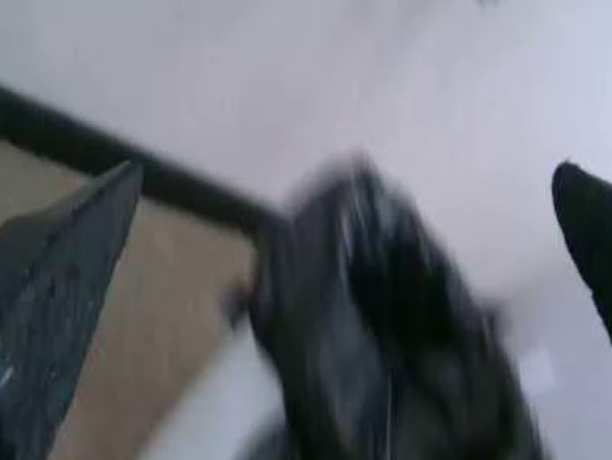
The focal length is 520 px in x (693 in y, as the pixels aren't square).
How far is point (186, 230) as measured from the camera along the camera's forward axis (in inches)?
25.94

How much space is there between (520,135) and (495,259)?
298 mm

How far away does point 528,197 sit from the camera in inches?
35.45

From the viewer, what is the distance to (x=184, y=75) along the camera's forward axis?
529mm

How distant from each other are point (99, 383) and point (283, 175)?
0.30 metres

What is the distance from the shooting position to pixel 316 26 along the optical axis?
53.4cm

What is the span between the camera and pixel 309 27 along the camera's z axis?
0.53 metres

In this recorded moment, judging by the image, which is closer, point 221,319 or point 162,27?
point 162,27

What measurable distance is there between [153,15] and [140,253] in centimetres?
21.1

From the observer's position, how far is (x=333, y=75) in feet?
1.92

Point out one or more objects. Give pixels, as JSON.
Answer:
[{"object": "blurred bag", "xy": [392, 367]}]

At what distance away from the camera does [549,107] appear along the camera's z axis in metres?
0.74

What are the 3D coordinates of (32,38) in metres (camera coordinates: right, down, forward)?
(-0.249, -0.130, 0.455)

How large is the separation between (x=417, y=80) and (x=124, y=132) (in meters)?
0.35

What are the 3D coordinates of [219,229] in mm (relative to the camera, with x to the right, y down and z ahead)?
(-117, -1, 700)

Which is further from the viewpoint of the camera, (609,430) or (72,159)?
(609,430)

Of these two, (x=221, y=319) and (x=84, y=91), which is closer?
(x=84, y=91)

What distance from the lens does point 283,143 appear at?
637mm
